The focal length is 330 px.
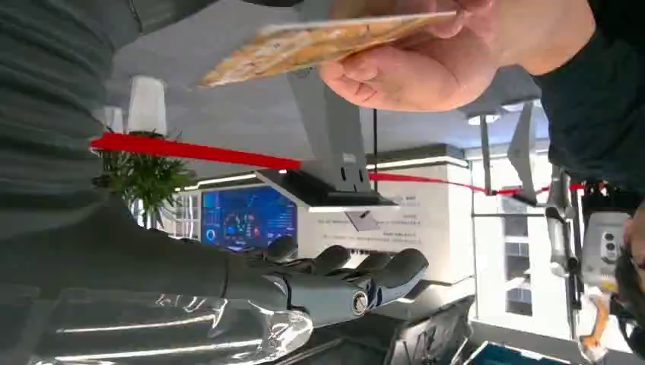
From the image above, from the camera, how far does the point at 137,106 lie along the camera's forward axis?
2516mm

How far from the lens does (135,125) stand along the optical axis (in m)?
2.491

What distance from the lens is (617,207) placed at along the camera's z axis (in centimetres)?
140.5

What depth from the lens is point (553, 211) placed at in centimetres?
169.5

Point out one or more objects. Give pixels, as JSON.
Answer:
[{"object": "card", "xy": [327, 42]}]
